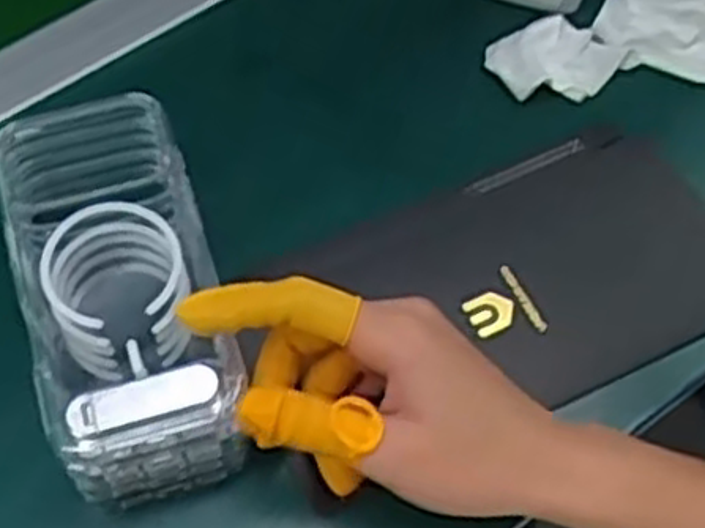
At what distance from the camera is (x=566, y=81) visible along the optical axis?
52.8 cm

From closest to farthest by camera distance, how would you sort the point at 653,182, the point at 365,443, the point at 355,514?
the point at 365,443, the point at 355,514, the point at 653,182

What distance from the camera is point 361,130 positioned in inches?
21.27

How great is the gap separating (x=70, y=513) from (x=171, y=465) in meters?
0.072

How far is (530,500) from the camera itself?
1.317ft

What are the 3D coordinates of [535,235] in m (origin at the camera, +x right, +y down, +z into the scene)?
(0.090, -0.014, 0.524)

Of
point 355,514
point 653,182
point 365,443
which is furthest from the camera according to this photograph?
point 653,182

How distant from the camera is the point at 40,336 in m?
0.418

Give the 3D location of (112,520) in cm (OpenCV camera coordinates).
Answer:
(-10.1, 10.8, 43.8)

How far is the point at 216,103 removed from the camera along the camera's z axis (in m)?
0.535

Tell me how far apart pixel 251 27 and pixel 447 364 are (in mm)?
225

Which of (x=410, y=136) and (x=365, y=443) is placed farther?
(x=410, y=136)

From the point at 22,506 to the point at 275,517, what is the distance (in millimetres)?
109

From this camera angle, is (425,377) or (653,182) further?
(653,182)

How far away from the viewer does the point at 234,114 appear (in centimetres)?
53.8

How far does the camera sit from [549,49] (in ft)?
1.775

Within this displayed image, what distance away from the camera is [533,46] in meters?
0.536

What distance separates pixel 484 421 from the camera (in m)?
0.393

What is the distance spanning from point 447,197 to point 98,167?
172 millimetres

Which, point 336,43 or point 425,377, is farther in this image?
point 336,43

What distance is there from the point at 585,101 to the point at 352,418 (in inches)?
9.17

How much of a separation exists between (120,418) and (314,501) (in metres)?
0.093

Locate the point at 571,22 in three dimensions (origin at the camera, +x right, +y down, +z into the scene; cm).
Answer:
(11.3, -12.4, 54.8)
